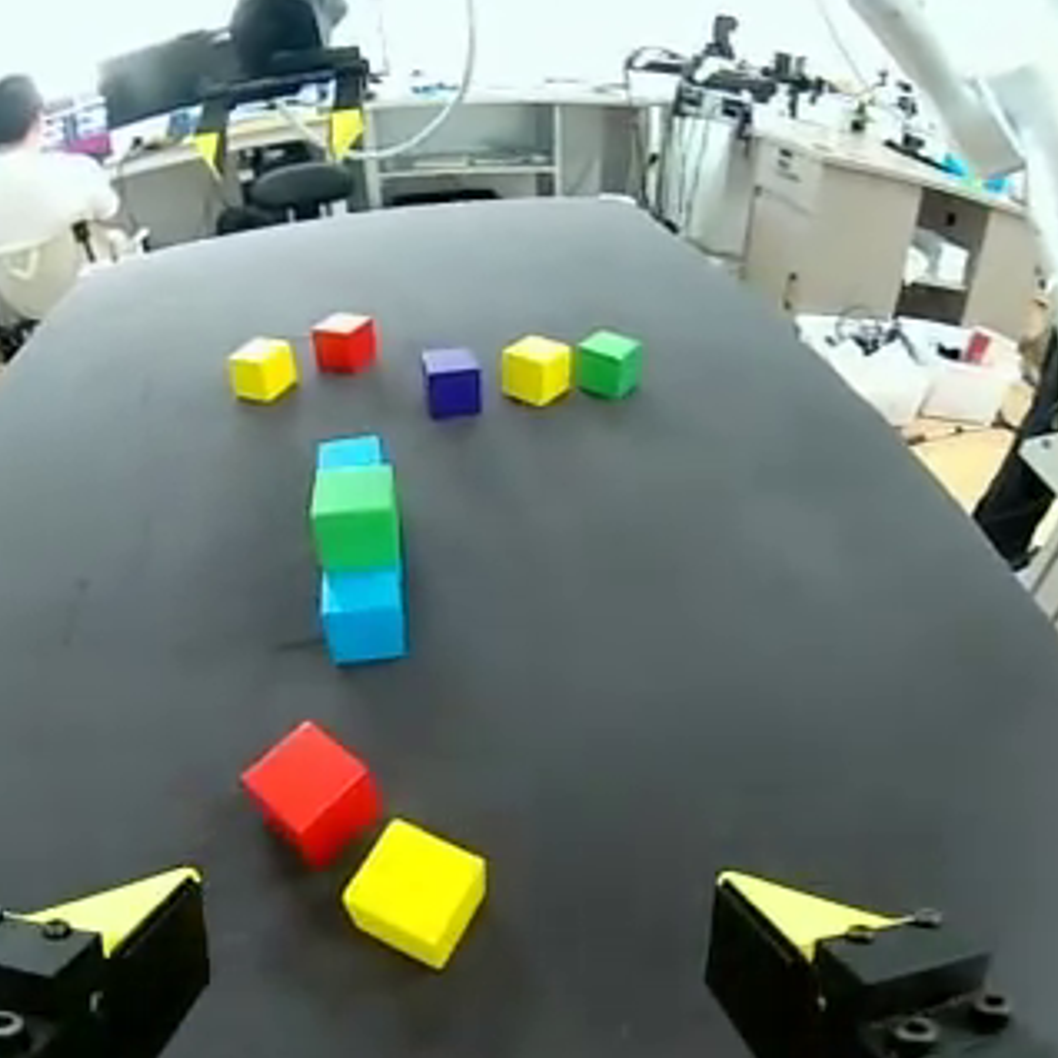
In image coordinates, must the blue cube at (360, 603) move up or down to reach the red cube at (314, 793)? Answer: down
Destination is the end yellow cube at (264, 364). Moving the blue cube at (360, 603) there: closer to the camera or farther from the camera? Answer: farther
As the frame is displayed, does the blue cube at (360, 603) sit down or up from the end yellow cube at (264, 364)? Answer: down
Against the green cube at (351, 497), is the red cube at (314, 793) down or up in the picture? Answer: down
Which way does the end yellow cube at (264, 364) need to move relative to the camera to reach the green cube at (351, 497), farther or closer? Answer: closer
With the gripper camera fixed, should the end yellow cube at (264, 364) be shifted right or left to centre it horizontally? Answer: right
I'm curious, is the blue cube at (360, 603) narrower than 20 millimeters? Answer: no
